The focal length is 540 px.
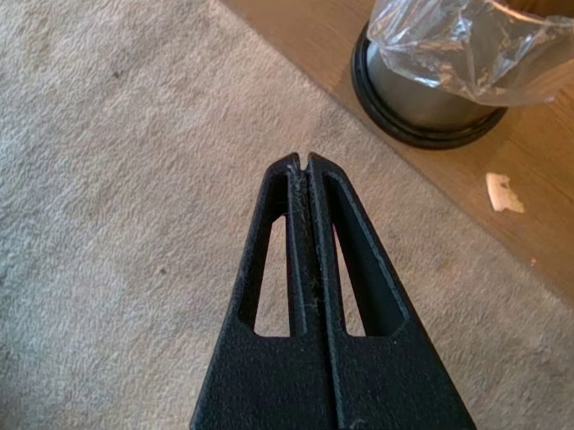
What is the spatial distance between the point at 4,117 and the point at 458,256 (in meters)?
0.648

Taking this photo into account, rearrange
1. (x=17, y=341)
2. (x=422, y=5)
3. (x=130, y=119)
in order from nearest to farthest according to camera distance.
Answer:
1. (x=422, y=5)
2. (x=17, y=341)
3. (x=130, y=119)

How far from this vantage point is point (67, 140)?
712 millimetres

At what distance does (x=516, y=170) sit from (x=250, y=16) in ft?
1.445

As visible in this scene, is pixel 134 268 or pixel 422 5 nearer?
pixel 422 5

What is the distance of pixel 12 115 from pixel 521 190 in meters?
0.715

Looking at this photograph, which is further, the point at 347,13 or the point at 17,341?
the point at 347,13

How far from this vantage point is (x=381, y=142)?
29.65 inches

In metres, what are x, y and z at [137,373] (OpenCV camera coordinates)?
(-0.189, 0.199, 0.664)

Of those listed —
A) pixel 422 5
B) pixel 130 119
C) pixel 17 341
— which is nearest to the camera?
pixel 422 5

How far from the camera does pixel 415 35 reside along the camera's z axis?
1.469 feet

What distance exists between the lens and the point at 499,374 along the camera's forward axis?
27.82 inches

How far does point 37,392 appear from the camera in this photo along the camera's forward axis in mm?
650

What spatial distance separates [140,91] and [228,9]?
18.2 centimetres

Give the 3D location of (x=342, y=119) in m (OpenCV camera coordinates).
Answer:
(0.077, -0.135, 0.754)

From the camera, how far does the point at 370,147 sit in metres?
0.750

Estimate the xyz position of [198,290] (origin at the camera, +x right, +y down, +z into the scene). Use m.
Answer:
(-0.117, 0.098, 0.691)

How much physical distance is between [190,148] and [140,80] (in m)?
0.124

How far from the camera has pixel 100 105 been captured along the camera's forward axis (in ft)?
2.382

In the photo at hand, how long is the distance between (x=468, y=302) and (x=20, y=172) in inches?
24.50

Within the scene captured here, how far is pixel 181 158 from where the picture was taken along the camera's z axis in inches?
28.46

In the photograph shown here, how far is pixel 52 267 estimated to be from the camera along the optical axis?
2.228 feet
